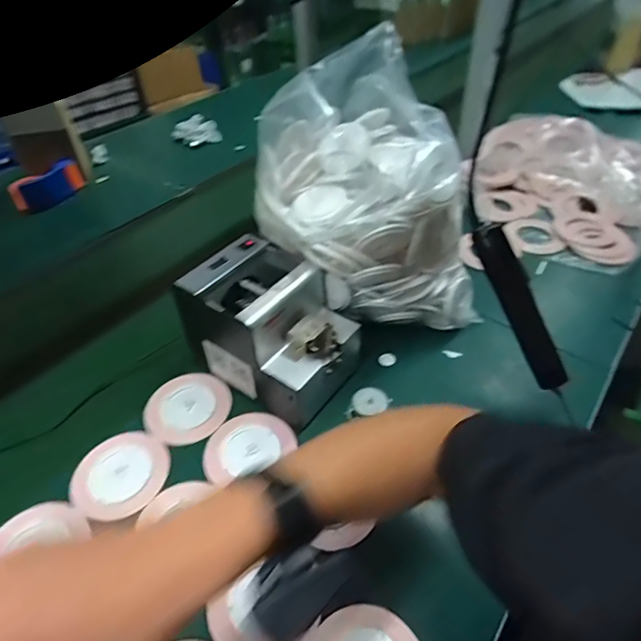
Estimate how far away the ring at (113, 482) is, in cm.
50.2
